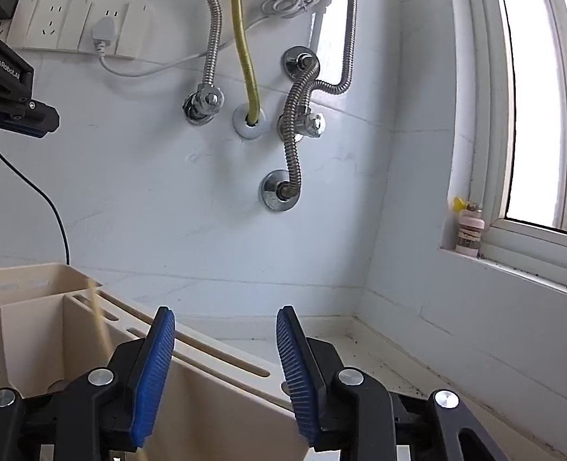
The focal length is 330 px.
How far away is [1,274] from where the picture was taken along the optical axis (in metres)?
0.156

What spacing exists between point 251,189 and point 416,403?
434 mm

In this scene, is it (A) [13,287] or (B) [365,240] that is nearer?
(A) [13,287]

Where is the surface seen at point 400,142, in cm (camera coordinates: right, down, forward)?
(22.0, -15.8, 57.2)

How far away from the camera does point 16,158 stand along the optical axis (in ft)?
1.080

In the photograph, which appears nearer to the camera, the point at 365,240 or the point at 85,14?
the point at 85,14

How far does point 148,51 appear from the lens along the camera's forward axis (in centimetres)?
37.9

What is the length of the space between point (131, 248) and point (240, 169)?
19.3cm

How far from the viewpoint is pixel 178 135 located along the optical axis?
42.5cm

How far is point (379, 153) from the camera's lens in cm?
58.0

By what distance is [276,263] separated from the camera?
53.0 cm

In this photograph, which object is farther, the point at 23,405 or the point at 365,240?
the point at 365,240

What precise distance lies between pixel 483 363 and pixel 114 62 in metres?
0.645

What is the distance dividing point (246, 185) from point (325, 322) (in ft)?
0.955

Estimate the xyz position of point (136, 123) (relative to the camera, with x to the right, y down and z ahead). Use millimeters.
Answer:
(-191, -146, 396)

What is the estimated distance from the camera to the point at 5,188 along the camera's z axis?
329 millimetres

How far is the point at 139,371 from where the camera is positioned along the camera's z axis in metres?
0.075
